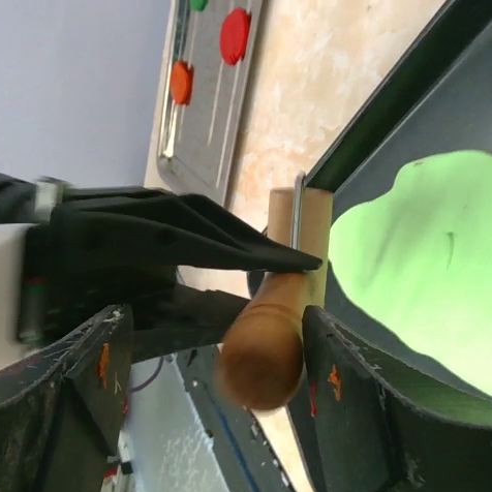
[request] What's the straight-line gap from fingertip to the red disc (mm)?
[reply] 426
